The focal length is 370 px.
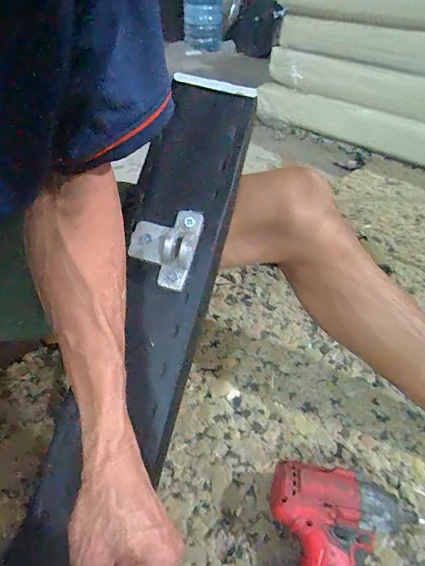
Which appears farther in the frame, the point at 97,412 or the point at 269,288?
the point at 269,288

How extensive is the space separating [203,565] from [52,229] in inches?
13.71

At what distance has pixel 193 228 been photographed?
1.229 feet

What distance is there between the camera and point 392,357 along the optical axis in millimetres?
435

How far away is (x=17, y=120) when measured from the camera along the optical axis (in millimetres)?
279

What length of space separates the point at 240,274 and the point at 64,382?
35.2cm

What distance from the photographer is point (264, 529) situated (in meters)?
0.389

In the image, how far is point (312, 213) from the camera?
0.437 m

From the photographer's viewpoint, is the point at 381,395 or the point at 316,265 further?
the point at 381,395

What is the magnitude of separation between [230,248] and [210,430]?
229mm

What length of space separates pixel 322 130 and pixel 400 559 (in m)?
1.320

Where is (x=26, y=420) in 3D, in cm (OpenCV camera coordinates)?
(-23.0, 17.0, 46.1)

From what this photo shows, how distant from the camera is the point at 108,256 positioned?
0.318m

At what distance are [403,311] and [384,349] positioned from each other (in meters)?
0.055

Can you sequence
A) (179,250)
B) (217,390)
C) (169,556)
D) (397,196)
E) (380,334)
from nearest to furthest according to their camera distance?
(169,556) → (179,250) → (380,334) → (217,390) → (397,196)

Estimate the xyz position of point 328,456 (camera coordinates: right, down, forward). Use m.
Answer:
(0.140, 0.211, 0.452)

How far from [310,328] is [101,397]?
0.388 m

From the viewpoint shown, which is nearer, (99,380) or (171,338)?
(99,380)

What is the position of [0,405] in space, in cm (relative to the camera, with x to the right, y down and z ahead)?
(-27.2, 15.8, 47.9)

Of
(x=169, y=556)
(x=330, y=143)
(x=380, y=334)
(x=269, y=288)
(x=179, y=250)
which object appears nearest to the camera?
(x=169, y=556)

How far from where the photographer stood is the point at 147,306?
1.215 ft

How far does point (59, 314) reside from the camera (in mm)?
311

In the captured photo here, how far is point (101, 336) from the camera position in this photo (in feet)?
1.003
